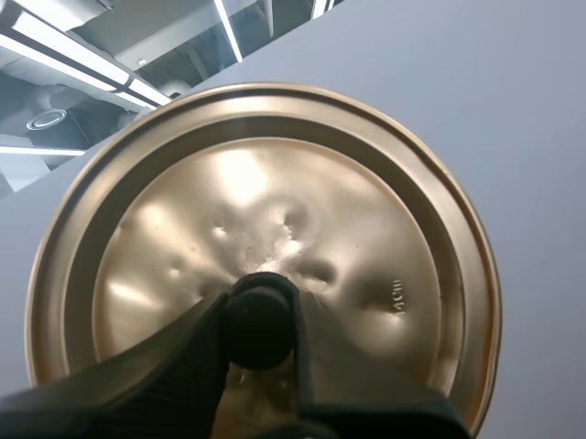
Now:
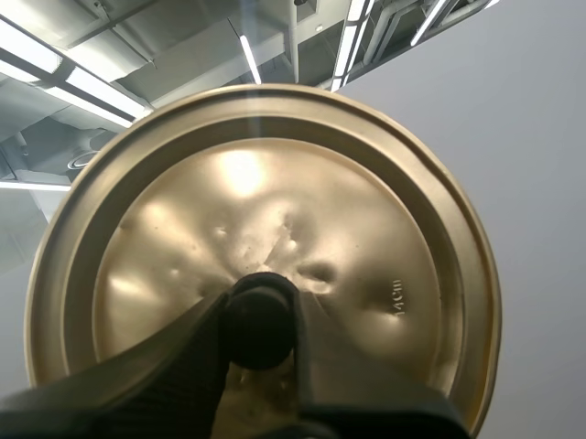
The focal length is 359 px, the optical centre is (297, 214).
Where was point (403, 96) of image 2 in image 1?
[378, 37]
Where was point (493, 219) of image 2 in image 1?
[468, 168]
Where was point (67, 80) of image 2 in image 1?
[15, 28]
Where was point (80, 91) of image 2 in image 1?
[32, 41]
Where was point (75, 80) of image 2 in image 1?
[26, 29]
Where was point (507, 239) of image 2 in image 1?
[481, 188]
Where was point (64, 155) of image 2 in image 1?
[22, 115]
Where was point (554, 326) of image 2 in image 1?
[521, 272]
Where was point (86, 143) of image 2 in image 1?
[45, 100]
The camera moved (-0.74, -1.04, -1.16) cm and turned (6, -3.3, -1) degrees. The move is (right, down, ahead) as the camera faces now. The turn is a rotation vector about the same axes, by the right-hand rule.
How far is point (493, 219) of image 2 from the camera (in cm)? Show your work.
Same point in image 1: (468, 168)
Lens distortion: small
Without the rotation = (468, 168) rotated by (-6, 3.3, 1) degrees = (493, 208)
Parallax in y = 208 − 219 = -11 px
Pixels from centre = 208 − 214 = -6 px
Depth = (focal length × move down − pixels from centre × move ahead) ÷ parallax = (359 × (-1.04) − (-6) × (-1.16)) ÷ (-11) = (-373.36 − 6.96) ÷ (-11) = -380.32 ÷ (-11) = 34.6 cm
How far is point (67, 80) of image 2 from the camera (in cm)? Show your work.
Same point in image 1: (15, 28)
Lens distortion: small
Without the rotation = (15, 28) rotated by (-6, 3.3, 1) degrees = (61, 75)
Parallax in x = 61 − 67 = -6 px, too small to triangulate
Depth ≈ 102.2 cm
